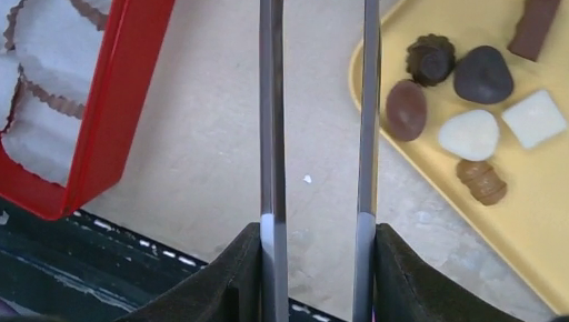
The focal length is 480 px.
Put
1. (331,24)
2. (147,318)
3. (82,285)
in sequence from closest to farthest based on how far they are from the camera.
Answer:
(147,318) → (331,24) → (82,285)

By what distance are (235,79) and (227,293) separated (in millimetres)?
243

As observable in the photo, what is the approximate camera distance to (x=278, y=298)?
0.392 feet

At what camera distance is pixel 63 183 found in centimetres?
35.0

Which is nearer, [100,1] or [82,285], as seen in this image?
[100,1]

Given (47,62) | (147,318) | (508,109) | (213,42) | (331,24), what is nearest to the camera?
(147,318)

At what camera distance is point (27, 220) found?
39.8 centimetres

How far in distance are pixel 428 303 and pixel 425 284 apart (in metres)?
0.010

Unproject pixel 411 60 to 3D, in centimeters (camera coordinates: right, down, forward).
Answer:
(7.3, -5.8, 27.5)

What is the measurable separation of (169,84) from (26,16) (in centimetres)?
10.0

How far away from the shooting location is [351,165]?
1.046 feet

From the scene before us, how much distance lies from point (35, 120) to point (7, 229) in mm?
106

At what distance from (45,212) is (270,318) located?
0.244 meters

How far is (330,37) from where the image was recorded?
0.971ft

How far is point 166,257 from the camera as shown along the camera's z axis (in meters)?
0.376

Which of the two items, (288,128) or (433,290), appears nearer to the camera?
(433,290)

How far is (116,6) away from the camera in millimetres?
256

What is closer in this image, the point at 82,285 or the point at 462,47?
the point at 462,47

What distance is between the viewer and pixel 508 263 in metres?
0.300

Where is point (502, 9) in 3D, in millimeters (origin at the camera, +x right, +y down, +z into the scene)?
(123, -85, 264)

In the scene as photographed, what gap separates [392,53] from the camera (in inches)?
11.28

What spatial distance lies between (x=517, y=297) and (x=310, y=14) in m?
0.235

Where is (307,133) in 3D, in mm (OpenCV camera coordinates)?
(16, -18, 319)
